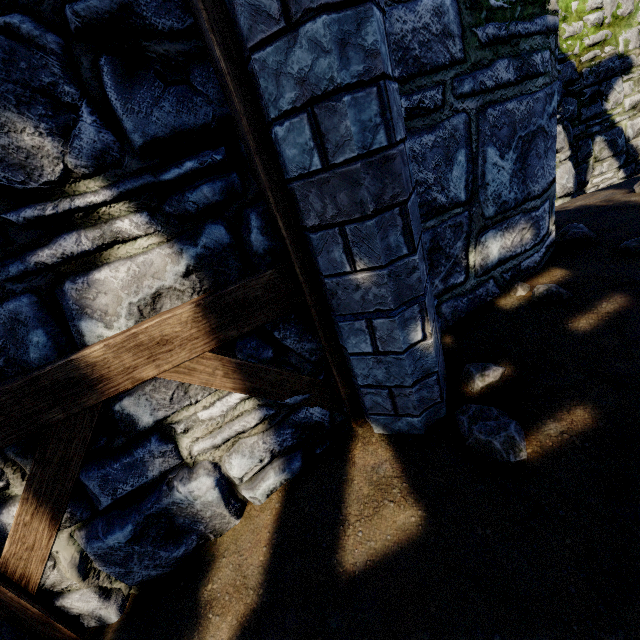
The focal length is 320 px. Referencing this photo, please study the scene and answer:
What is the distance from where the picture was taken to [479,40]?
201 centimetres

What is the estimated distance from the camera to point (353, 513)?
1870mm

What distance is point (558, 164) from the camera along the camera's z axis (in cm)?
530

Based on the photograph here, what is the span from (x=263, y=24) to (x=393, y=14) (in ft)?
3.35

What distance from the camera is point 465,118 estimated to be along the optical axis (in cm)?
214

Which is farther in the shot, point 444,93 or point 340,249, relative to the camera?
point 444,93

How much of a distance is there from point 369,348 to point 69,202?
5.34 ft

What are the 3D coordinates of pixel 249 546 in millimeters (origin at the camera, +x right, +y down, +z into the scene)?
(-437, 1405, 1985)

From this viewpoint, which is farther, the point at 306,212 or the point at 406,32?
the point at 406,32

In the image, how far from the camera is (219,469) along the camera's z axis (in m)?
2.04

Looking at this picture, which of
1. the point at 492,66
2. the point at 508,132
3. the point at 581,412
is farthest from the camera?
the point at 508,132

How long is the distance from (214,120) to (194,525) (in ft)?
7.63

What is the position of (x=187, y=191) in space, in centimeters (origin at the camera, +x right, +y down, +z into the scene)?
(-66, -64, 158)

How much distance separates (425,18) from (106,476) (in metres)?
3.19

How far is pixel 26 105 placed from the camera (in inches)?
51.5

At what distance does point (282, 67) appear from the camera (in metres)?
1.25

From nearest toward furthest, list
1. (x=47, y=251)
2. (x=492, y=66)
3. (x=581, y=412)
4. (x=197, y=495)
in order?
(x=47, y=251) → (x=581, y=412) → (x=197, y=495) → (x=492, y=66)

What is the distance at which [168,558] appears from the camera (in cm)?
200

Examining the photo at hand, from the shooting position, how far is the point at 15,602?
5.70ft

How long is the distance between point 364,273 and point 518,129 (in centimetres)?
184

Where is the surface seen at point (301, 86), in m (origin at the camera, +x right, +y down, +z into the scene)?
(-0.07, -0.92, 1.26)

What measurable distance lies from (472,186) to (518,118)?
0.57 meters
